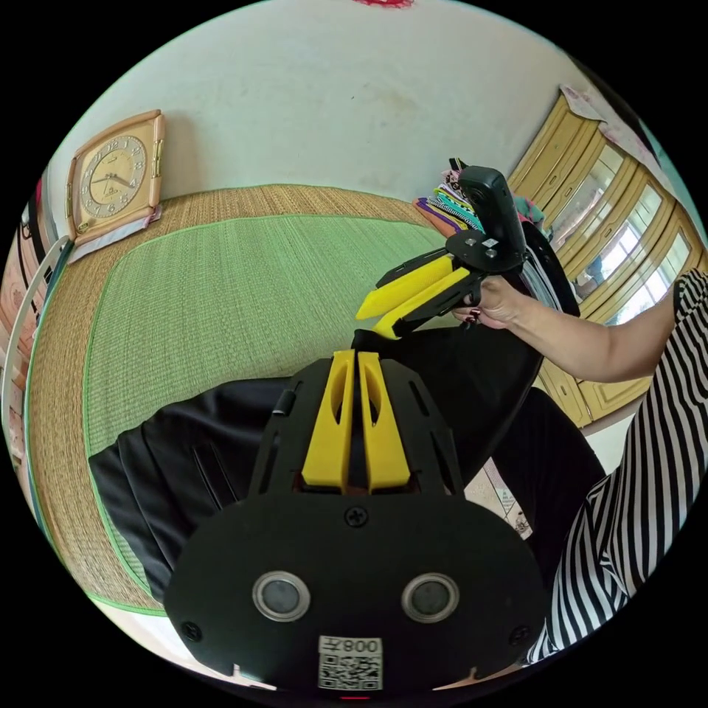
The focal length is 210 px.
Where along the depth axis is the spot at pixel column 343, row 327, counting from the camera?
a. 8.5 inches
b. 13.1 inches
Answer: b
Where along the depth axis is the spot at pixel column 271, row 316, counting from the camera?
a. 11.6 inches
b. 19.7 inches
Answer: a
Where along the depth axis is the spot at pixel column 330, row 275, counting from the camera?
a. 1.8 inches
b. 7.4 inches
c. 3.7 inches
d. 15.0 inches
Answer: d
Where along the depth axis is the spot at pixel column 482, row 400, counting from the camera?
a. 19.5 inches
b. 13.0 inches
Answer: b
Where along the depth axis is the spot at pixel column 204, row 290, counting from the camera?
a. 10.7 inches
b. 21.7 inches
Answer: a
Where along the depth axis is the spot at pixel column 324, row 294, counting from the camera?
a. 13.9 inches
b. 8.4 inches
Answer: a
